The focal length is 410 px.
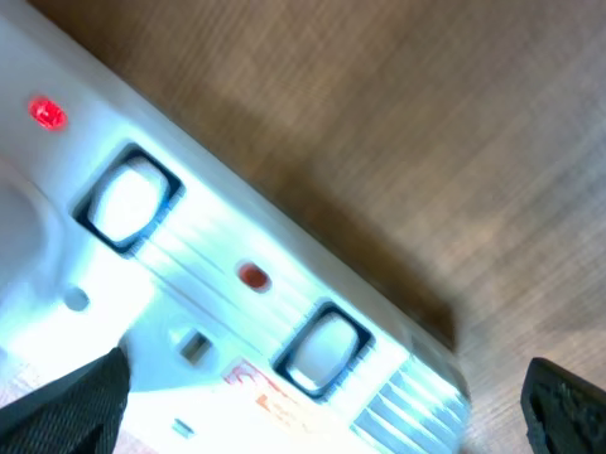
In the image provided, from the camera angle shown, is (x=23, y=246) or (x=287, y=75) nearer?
(x=23, y=246)

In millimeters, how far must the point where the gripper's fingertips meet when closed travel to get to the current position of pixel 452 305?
39

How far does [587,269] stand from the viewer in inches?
3.86

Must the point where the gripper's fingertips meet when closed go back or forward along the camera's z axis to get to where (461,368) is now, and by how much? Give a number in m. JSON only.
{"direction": "forward", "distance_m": 0.019}

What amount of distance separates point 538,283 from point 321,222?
0.058 m

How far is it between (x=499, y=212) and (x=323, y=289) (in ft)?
0.154

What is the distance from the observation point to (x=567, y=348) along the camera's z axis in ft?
0.348

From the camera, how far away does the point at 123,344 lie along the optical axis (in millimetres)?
96

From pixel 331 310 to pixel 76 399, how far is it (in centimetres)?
5.2

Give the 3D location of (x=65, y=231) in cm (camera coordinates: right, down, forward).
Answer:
(-4.9, 0.1, 8.8)

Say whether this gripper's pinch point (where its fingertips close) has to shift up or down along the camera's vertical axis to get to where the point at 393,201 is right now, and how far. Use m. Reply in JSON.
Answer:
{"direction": "up", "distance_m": 0.041}

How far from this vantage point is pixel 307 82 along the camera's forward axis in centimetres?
9.5

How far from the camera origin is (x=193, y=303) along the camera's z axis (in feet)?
0.302

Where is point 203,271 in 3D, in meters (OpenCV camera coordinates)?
(-0.021, 0.010, 0.091)

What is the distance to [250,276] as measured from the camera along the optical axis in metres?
0.091

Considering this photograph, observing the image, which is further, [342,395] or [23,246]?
[342,395]

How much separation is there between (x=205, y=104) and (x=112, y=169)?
2.7cm

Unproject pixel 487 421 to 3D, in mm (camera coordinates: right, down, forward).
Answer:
(55, 58, 118)

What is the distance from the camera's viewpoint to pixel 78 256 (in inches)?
3.51

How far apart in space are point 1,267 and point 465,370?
110mm

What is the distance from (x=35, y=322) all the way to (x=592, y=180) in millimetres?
129

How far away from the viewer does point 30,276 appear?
3.11 inches

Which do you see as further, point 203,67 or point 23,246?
point 203,67

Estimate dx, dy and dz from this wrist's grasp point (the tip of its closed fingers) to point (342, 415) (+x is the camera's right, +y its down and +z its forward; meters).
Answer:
(0.004, 0.010, 0.001)

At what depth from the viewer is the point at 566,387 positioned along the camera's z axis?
7.6 centimetres
